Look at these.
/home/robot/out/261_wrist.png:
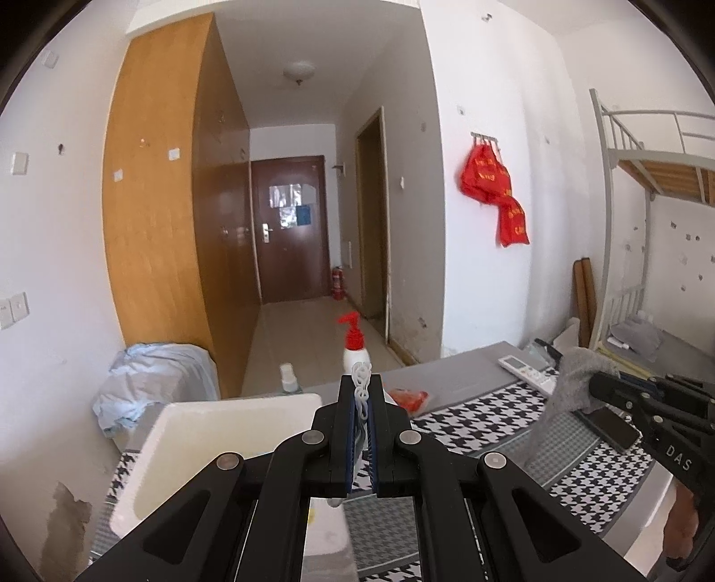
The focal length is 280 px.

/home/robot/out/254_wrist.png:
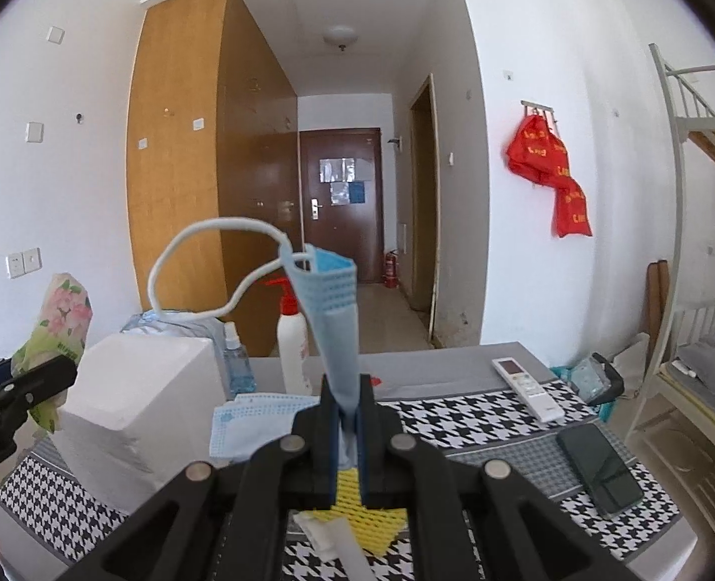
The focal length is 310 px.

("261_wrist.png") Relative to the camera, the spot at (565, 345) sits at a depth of 162.8cm.
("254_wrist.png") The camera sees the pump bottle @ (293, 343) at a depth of 42.3cm.
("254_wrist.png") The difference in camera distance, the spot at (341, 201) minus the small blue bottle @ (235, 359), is 332.4cm.
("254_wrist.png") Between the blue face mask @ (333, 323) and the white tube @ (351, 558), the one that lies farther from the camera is the white tube.
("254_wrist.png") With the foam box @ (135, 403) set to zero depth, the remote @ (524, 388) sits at 23.8cm.
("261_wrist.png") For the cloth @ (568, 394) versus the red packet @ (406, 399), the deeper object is the red packet.
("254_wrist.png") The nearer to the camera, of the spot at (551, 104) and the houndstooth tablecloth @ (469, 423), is the houndstooth tablecloth @ (469, 423).
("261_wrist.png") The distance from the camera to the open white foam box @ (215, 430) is 24.4cm.
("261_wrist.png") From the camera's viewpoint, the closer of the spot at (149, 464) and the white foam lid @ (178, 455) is the spot at (149, 464).
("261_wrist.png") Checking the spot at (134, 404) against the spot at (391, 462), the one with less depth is the spot at (391, 462).
